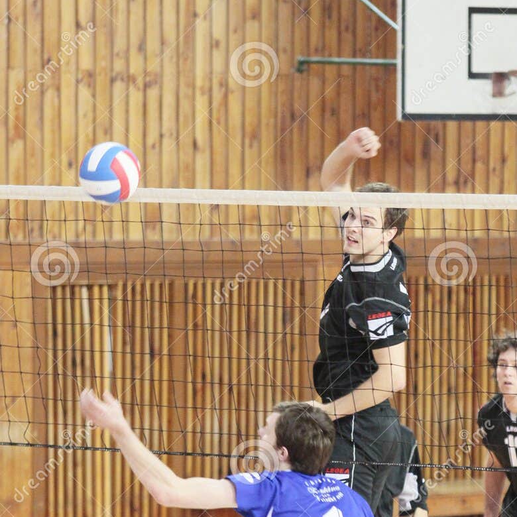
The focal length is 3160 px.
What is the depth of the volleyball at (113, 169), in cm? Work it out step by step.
Edge pixels: (109, 141), (109, 205)
True size ≈ 27.7 cm
Size in pixels = 205 − 141 = 64 px
Depth = focal length × true size ÷ size in pixels = 3160 × 27.7 ÷ 64 = 1367.7 cm
